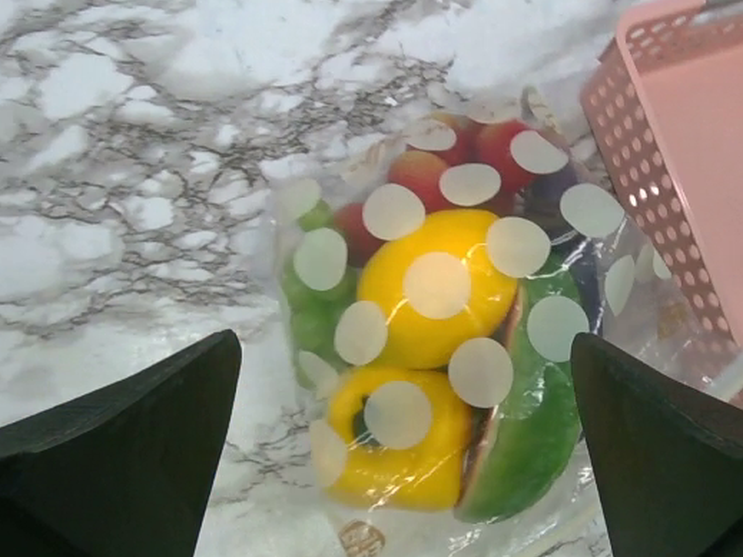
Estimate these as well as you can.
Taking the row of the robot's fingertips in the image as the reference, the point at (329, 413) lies below it.
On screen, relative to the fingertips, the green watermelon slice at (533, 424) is lower.
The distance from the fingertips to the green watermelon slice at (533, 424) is 12 cm.
